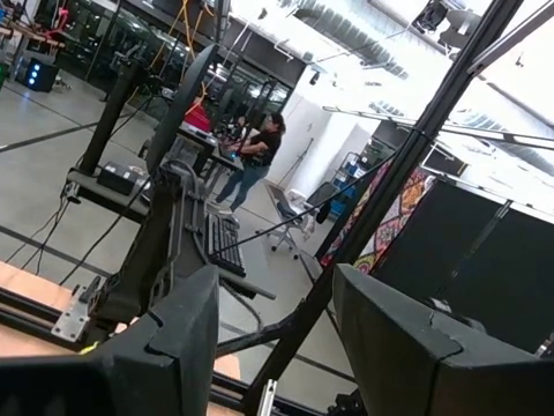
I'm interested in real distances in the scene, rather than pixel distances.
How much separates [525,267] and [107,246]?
3104 millimetres

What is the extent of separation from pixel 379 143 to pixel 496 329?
3167 mm

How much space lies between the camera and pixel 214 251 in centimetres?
130.3

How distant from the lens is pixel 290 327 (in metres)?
0.766

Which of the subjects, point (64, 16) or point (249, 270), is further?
point (64, 16)

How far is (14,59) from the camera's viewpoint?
4934mm

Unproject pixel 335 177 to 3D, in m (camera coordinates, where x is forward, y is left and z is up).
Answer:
(5.436, -0.814, 0.435)

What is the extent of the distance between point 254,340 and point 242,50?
5.107 m

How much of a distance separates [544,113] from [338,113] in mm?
2363

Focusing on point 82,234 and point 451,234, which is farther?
point 451,234

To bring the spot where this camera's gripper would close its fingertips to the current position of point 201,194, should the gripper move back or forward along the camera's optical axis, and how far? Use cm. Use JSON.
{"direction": "forward", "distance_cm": 48.1}

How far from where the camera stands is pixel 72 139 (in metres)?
4.671

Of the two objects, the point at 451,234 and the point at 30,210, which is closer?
the point at 30,210

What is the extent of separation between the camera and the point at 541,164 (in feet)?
15.975

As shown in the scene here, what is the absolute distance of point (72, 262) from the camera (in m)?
2.461

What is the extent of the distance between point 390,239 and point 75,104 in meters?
5.085

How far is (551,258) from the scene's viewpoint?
2658 mm

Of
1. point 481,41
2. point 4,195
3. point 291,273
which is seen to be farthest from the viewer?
point 291,273

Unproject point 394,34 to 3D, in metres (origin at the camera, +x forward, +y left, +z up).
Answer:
(4.431, -1.334, 1.999)

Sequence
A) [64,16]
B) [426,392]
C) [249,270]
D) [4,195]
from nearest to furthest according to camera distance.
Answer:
[426,392]
[249,270]
[4,195]
[64,16]

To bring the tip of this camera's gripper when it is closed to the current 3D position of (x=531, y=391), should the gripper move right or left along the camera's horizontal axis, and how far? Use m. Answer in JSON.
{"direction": "right", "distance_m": 0.029}

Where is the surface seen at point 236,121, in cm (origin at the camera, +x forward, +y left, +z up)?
(519.2, 58.2, 119.8)

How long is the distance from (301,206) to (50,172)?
3222mm

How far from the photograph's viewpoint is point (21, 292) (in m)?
0.748

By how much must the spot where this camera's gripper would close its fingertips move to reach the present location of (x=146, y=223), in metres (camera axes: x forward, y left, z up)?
(0.553, 0.240, -0.008)

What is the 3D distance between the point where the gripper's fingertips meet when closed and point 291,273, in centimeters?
463.8

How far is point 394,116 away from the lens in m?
5.265
